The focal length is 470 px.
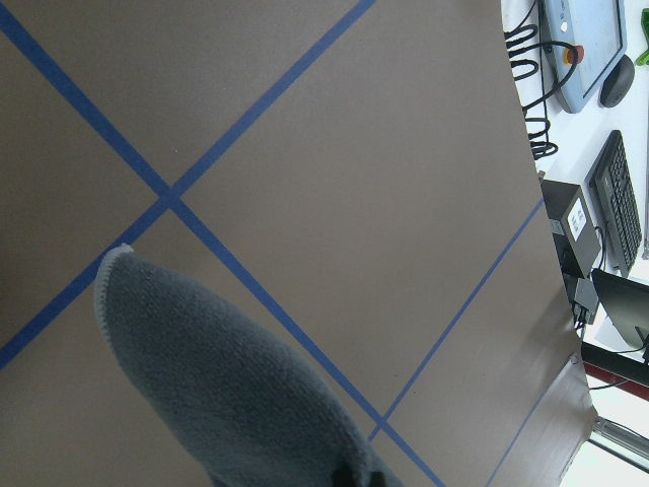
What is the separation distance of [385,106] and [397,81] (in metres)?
0.026

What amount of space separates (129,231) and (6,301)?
0.272 ft

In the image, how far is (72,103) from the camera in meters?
0.282

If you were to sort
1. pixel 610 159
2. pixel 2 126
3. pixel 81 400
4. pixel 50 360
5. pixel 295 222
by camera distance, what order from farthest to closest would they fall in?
1. pixel 610 159
2. pixel 295 222
3. pixel 81 400
4. pixel 50 360
5. pixel 2 126

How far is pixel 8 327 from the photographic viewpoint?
29.1 centimetres

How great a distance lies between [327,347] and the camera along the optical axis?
0.480 meters

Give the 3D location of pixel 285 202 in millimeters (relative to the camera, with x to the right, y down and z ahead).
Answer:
(-34, -37, 401)

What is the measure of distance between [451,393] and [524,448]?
1.225 ft

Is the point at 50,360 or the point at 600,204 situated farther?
the point at 600,204

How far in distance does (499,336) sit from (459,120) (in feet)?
1.183

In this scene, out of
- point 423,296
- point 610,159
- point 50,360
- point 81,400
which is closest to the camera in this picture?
point 50,360

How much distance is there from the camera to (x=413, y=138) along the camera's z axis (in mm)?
483

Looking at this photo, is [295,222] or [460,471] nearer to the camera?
[295,222]

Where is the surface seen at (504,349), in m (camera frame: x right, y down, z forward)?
(0.284, 0.163, 0.746)

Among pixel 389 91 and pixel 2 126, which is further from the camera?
pixel 389 91

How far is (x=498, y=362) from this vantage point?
0.743 meters

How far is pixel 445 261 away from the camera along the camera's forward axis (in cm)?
57.7

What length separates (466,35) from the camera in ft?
1.625

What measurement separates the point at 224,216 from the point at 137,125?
0.093m

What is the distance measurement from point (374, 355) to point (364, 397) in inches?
2.02

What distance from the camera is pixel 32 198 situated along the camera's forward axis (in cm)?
28.2

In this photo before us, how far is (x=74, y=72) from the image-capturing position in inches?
10.99

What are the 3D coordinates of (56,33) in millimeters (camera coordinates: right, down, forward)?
(-154, -121, 268)
